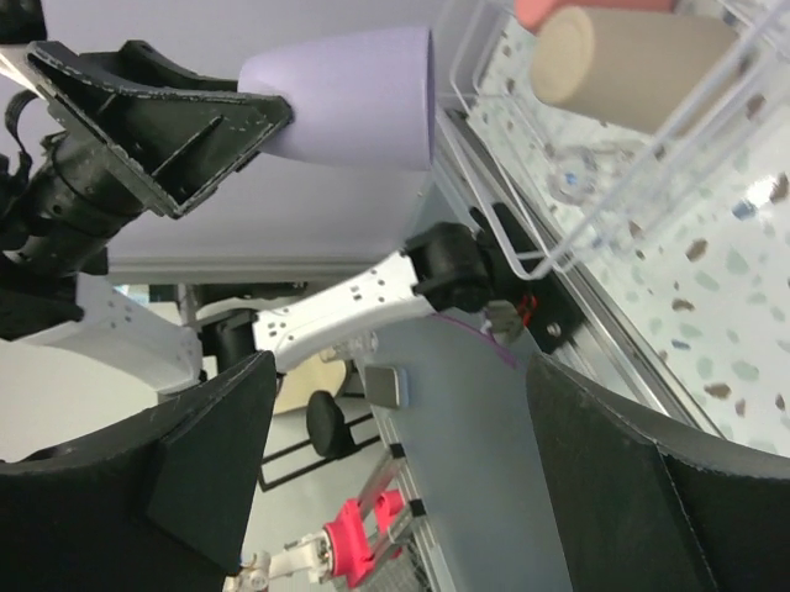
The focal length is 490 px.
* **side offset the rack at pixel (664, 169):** Right 22.4 cm
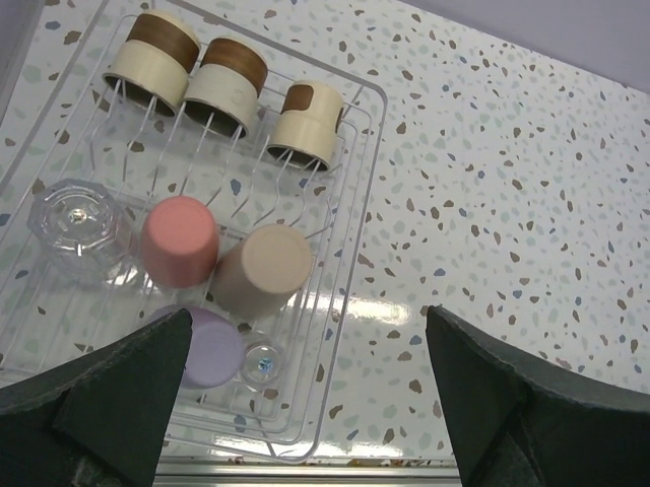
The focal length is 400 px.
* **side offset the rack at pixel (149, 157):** Left 20.3 cm
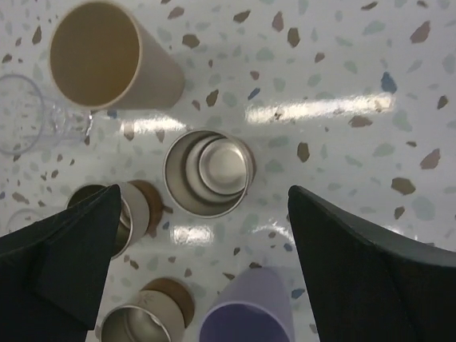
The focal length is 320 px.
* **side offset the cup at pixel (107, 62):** Left 9.8 cm
